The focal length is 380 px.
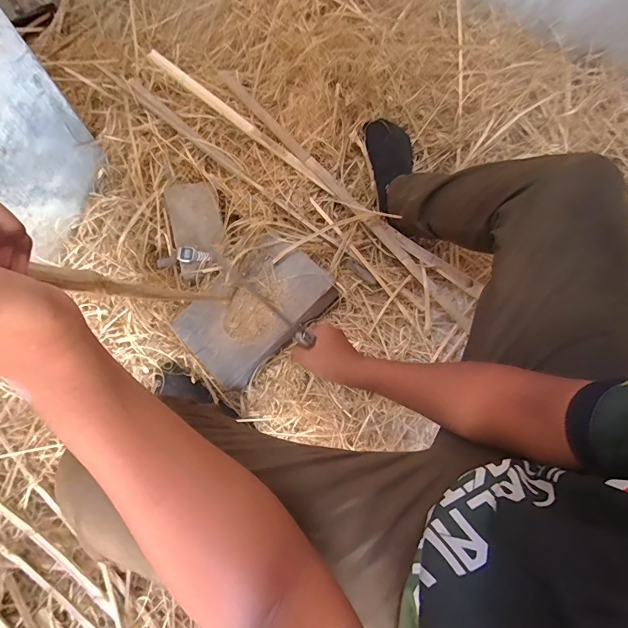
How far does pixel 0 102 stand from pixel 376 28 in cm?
72.5

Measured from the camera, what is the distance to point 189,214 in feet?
2.565

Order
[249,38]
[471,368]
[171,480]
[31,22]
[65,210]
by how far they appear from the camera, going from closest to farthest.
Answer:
[171,480] < [471,368] < [65,210] < [249,38] < [31,22]

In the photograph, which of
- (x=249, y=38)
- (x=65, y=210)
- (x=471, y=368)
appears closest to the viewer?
(x=471, y=368)

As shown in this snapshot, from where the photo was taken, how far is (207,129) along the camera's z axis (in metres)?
0.841

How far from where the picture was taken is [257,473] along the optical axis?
0.326 meters

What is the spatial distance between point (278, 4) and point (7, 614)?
4.157ft

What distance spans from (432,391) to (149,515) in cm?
31.4

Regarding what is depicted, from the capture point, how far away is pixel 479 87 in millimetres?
807

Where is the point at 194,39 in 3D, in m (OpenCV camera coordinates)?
(-0.307, -0.701, 0.961)

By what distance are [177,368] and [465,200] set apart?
0.593 meters

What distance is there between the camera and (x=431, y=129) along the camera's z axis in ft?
2.676

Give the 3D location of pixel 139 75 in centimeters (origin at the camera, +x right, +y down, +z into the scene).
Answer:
(-39.9, -54.6, 86.1)

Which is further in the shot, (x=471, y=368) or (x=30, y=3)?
(x=30, y=3)

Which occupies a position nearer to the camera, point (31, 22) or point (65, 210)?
point (65, 210)

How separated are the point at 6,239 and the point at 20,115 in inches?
23.31

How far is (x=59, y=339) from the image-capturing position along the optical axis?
7.67 inches

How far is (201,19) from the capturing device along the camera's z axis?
38.24 inches

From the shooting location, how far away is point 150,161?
802mm

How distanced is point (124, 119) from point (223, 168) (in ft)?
0.735

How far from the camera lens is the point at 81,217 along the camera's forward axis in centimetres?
75.9

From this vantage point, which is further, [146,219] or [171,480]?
[146,219]

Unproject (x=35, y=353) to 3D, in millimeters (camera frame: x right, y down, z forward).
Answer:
(-138, 19, 187)
